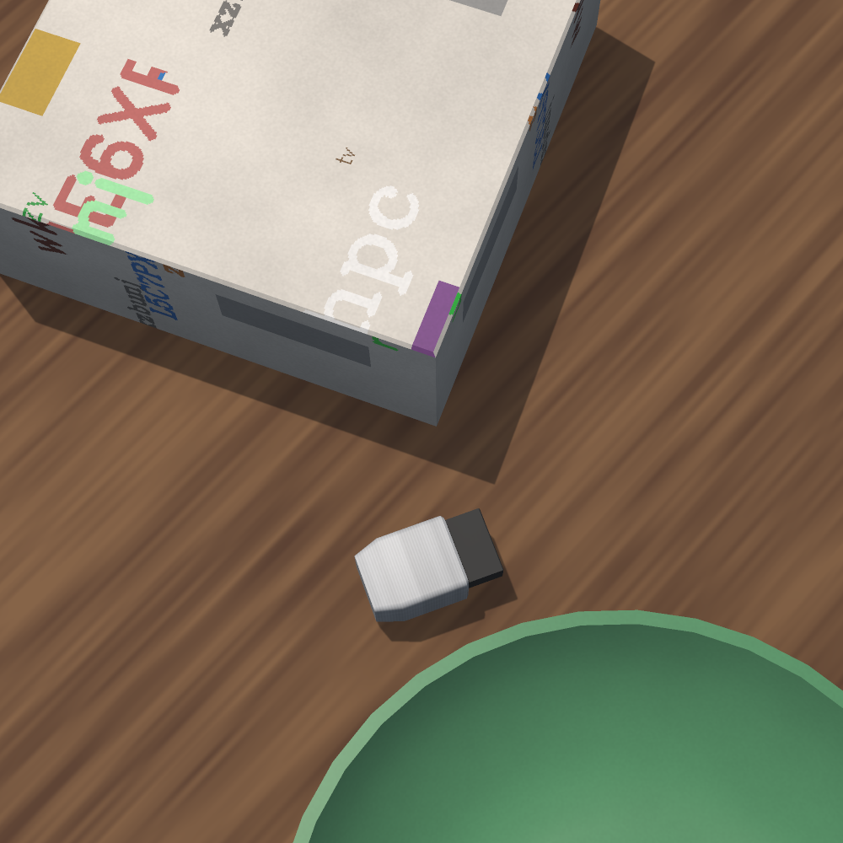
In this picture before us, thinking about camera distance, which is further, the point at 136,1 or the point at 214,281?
the point at 136,1

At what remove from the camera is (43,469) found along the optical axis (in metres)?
0.378

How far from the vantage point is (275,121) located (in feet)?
1.178

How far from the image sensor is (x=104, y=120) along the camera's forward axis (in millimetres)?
360

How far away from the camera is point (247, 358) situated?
385 mm

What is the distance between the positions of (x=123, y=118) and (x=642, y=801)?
0.626 feet

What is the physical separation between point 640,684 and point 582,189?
130 mm

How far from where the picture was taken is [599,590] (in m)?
0.366

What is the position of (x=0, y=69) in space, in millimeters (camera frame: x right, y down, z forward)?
(-110, -92, 417)

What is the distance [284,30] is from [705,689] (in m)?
0.176

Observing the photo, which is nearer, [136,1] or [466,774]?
[466,774]

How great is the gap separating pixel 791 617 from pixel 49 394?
0.183 m

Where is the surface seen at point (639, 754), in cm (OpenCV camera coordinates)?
(4.8, 7.3, 34.7)

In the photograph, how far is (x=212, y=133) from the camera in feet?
1.175

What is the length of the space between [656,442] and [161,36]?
0.491 feet

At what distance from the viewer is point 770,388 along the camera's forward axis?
1.256ft

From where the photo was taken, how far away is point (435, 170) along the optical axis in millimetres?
354

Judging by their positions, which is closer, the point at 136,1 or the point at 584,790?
the point at 584,790

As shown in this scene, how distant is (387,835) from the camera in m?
0.335

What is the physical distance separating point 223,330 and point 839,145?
0.538 ft

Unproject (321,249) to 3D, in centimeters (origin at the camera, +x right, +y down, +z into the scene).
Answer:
(-2.2, -3.8, 34.8)
